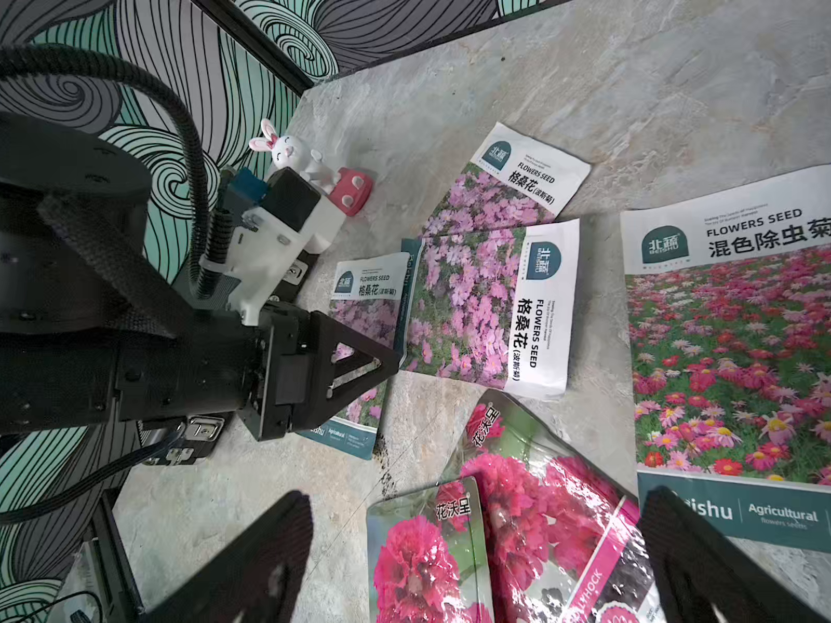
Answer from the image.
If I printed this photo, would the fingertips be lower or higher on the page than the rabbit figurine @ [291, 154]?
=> Lower
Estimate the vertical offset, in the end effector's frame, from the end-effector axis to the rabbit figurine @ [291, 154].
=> Up: 57 mm
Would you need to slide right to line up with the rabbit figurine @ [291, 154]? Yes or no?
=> No
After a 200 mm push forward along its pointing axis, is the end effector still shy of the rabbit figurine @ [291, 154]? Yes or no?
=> Yes
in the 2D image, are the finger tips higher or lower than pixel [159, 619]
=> Higher
